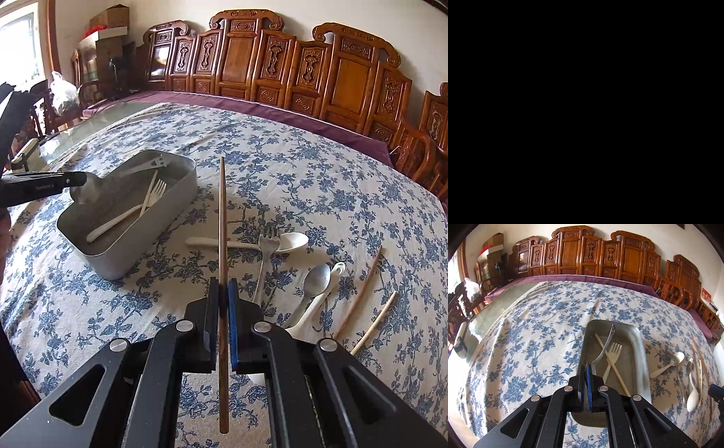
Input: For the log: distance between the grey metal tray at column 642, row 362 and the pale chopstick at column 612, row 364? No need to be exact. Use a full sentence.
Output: The distance of the grey metal tray at column 642, row 362 from the pale chopstick at column 612, row 364 is about 6 cm.
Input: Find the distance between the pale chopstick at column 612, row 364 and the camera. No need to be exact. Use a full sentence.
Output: The pale chopstick at column 612, row 364 is at a depth of 21 cm.
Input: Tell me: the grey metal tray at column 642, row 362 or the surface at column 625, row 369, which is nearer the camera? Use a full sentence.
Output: Between the grey metal tray at column 642, row 362 and the surface at column 625, row 369, the one that comes first in depth is the grey metal tray at column 642, row 362.
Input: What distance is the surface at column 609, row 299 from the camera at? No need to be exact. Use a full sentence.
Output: From the viewpoint of this photo, the surface at column 609, row 299 is 42 cm away.
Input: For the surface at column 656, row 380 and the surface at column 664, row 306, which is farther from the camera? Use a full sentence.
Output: Comparing the surface at column 656, row 380 with the surface at column 664, row 306, the object at greater depth is the surface at column 664, row 306.
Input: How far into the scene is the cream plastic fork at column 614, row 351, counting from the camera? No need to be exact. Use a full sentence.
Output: The z-distance from the camera to the cream plastic fork at column 614, row 351 is 24 cm.
